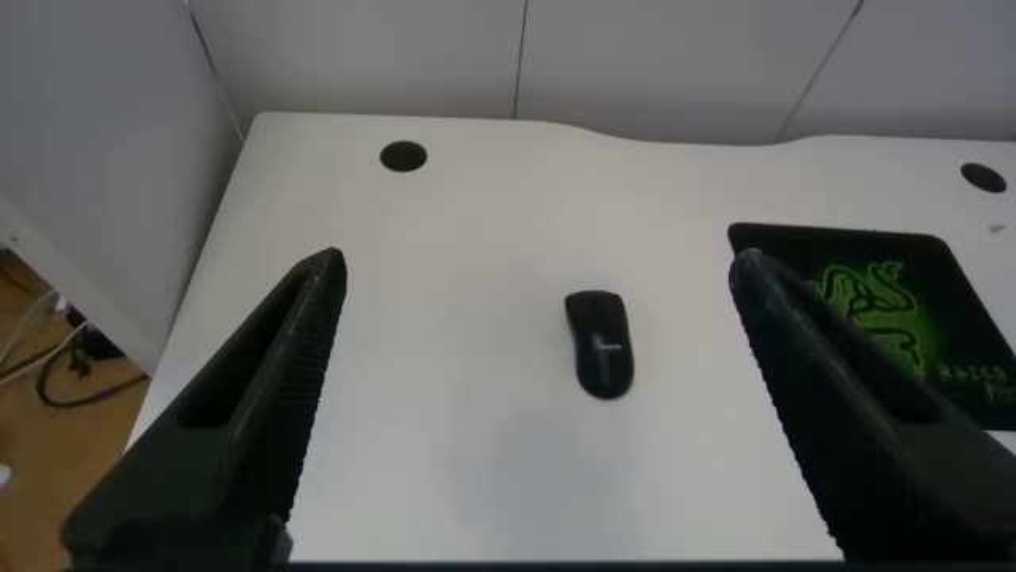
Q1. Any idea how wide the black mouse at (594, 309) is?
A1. It measures about 4.9cm.

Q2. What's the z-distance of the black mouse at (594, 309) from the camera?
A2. About 49.0cm.

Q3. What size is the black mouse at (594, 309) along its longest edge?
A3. Best guess, 10.3cm.

